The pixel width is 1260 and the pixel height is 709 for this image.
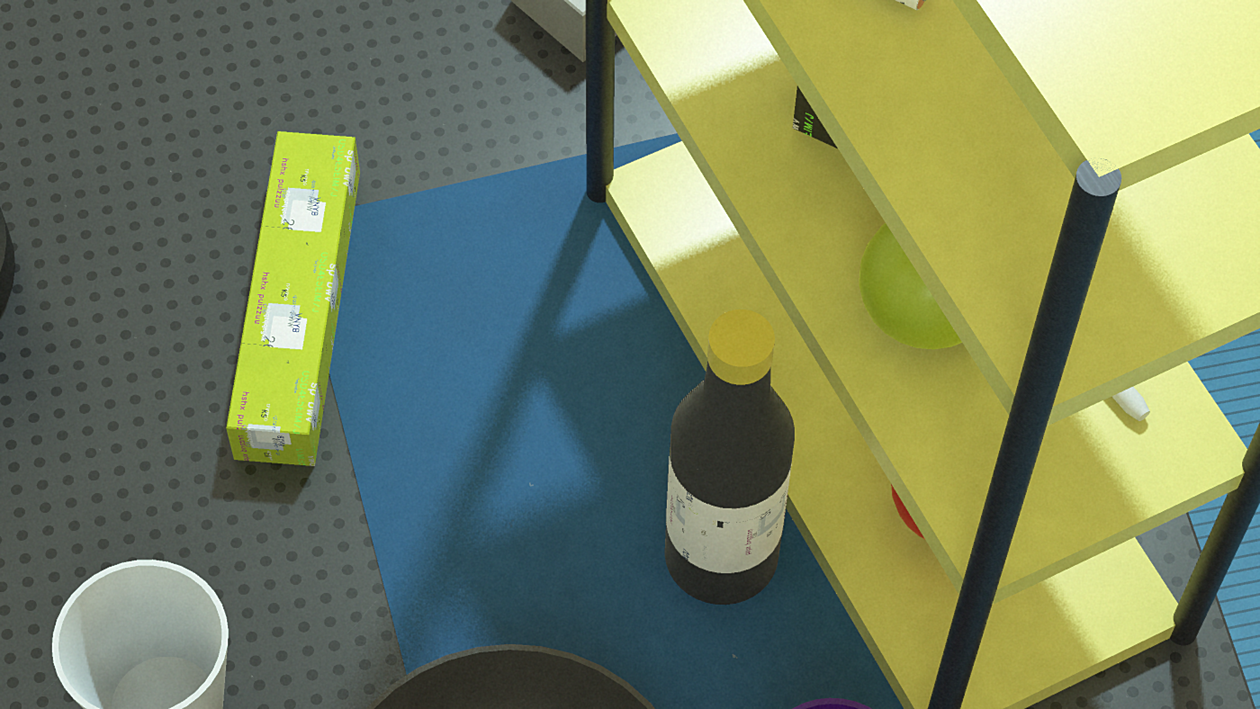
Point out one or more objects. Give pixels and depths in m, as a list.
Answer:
- bottle (729,468): 1.334 m

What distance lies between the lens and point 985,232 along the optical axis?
114.4 centimetres

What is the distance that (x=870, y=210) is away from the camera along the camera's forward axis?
135.5cm

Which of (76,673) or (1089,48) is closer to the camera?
(1089,48)

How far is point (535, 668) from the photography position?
1389 millimetres

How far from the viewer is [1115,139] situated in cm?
95.7

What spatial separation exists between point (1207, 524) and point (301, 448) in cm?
118.5

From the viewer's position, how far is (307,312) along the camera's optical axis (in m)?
1.503

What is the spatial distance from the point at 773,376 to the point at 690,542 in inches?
5.41

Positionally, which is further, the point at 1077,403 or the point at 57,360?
the point at 57,360

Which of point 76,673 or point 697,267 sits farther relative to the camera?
point 697,267

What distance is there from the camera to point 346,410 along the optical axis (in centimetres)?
151.6

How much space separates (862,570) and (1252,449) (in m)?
0.254

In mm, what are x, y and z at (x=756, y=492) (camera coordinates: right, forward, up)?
(61, 1352, -66)

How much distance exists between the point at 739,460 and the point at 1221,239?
0.928 ft

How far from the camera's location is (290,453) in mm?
1489

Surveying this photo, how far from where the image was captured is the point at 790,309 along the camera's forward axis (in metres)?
1.339

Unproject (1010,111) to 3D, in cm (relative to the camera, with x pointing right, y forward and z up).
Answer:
(15.9, 117.3, 10.2)
